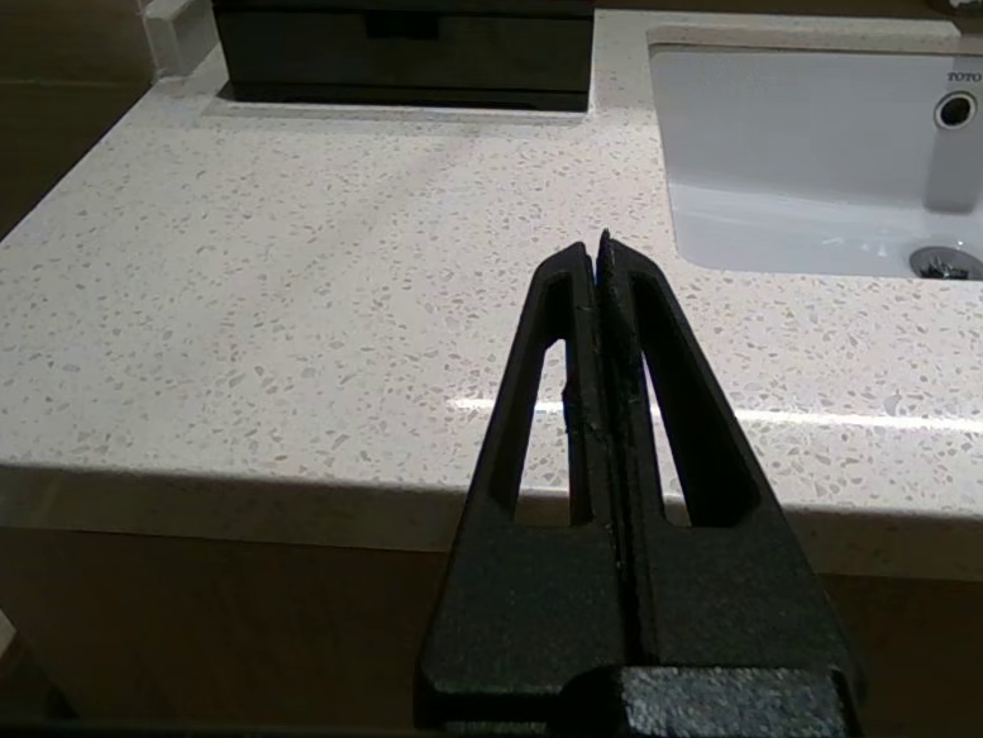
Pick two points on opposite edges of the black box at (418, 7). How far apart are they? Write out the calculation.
True size ≈ 21.2 cm
Edges: (215, 17), (593, 0)
Size in the image = √((593 - 215)² + (17 - 0)²) = 378 px
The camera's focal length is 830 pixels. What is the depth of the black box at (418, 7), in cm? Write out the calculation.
Depth = focal length × true size / size in the image = 830 × 21.2 / 378 = 46.6 cm
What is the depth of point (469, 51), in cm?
46.9
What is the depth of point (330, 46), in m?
0.47
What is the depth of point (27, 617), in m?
0.36
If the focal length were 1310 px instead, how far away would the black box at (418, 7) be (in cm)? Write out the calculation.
Depth = focal length × true size / size in the image = 1310 × 21.2 / 378 = 73.5 cm
